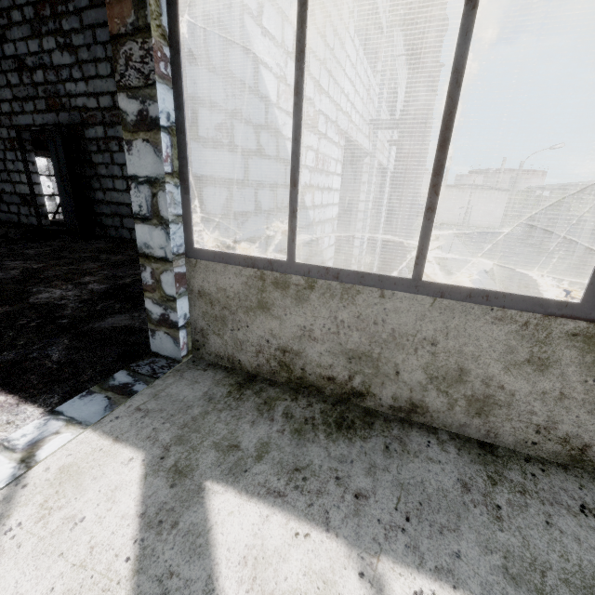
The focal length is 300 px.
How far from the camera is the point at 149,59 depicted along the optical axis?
1610 mm

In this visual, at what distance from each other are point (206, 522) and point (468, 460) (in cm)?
131

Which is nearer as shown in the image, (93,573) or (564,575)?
(93,573)

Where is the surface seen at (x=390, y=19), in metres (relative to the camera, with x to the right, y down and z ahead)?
(2.26, -6.80, 7.27)

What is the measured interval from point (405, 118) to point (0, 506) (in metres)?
8.28

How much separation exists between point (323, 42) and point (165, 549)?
4.95 metres

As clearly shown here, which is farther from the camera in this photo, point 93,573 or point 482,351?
point 482,351

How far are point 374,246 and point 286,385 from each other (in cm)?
1178

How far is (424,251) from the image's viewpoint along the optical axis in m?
1.50

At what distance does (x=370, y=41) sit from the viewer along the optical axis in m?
7.65

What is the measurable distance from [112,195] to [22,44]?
338cm

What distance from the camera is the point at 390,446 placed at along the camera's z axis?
1.61 meters

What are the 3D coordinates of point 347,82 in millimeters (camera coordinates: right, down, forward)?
(820, -3549, 4906)

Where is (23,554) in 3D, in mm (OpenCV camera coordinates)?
(-984, 924, 1069)

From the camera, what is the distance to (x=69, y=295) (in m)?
3.38

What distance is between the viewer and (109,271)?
429 cm

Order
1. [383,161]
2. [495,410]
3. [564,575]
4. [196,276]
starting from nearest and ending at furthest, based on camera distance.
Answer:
[564,575] < [495,410] < [196,276] < [383,161]

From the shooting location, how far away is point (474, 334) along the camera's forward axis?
153cm

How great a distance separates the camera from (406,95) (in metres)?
6.74

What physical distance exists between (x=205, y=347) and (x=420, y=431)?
5.13 feet

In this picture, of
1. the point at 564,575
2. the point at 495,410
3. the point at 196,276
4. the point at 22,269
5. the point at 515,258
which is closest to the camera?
the point at 564,575

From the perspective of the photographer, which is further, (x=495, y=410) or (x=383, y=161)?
(x=383, y=161)

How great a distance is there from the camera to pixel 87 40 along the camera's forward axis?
17.9 ft
